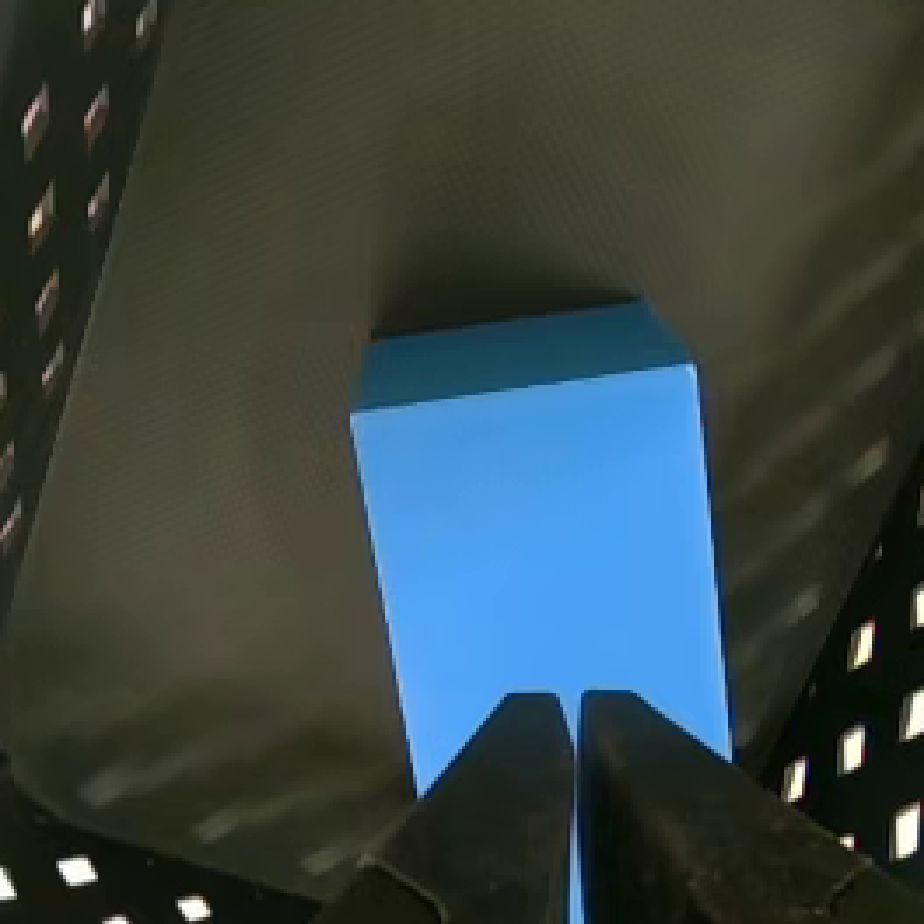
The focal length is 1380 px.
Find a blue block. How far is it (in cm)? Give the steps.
Location: (533, 474)
Opposite edges: (376, 566), (710, 523)
Size in the image = sqrt((710 - 376)^2 + (566 - 523)^2) = 337 px
True size ≈ 3.9 cm
Distance = focal length * true size / size in the image = 1380 * 3.9 / 337 = 16.0 cm
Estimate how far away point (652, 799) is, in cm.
8.1
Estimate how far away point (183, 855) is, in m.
0.22
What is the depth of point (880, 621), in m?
0.20
